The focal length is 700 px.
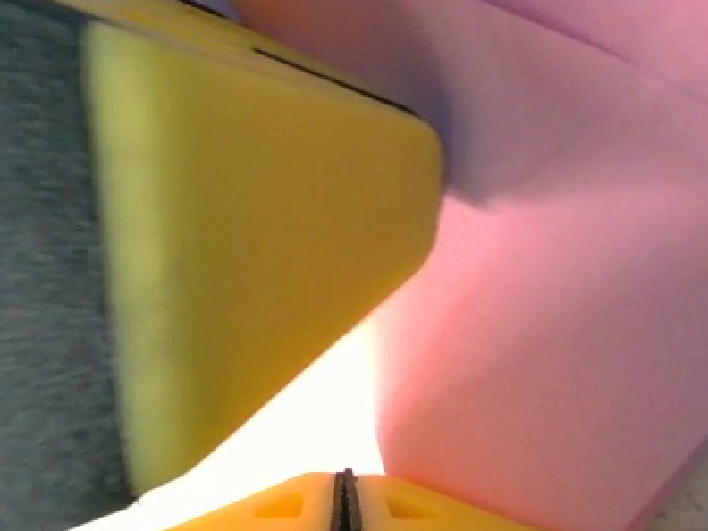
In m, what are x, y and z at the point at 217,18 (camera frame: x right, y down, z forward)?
(-0.017, -0.031, 0.087)

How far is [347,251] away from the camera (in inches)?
2.50

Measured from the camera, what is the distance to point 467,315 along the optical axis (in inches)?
3.44

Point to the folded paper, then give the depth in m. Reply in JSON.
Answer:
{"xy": [619, 347], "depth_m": 0.075}

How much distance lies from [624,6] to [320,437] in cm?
7.9

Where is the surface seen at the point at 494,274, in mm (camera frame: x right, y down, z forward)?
(16, 1, 83)

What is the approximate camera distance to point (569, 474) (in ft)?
0.28

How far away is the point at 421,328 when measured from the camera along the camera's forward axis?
0.09 meters

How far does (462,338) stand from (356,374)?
0.02m

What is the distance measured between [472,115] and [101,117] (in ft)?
0.15

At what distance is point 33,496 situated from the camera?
52mm

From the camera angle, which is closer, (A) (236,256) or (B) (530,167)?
(A) (236,256)

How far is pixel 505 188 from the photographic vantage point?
7.8 centimetres

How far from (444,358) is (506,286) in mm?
15

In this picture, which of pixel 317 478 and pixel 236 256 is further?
pixel 317 478

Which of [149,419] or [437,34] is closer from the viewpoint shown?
[149,419]

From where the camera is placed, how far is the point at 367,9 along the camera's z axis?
0.274 feet

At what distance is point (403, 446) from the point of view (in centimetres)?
10.3
